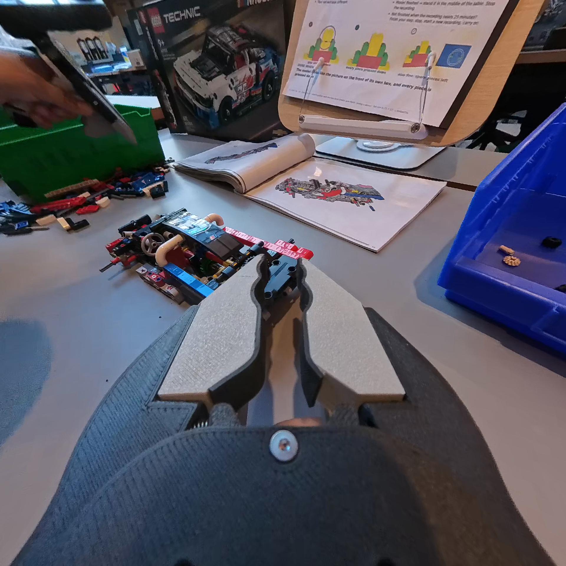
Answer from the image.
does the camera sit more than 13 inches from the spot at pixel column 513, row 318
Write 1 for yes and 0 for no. 0
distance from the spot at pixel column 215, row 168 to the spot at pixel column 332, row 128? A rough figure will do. 8 inches.
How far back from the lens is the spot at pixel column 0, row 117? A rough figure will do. 23 inches.
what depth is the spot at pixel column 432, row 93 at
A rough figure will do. 13 inches.
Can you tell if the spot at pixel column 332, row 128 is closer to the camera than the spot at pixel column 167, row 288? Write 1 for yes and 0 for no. 0
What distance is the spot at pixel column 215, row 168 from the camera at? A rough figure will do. 16 inches.
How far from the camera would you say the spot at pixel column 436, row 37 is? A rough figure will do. 12 inches.
